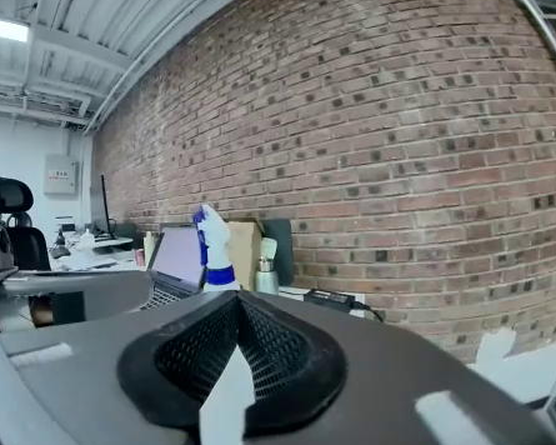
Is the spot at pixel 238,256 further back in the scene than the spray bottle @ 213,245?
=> Yes
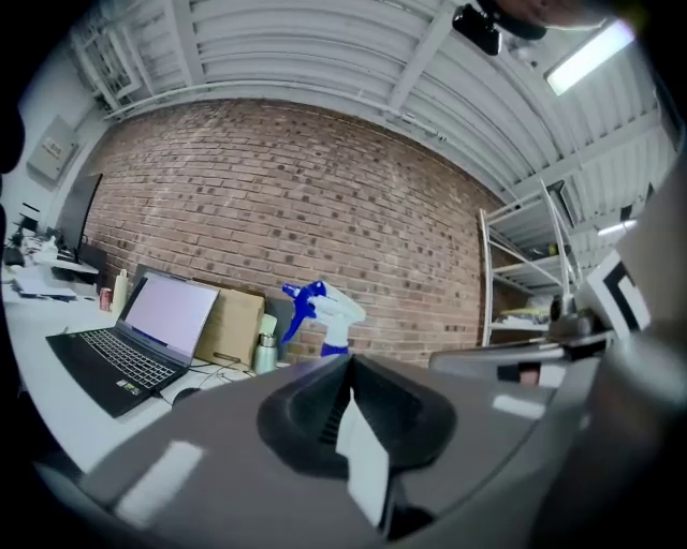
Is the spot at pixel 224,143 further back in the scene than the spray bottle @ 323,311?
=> Yes
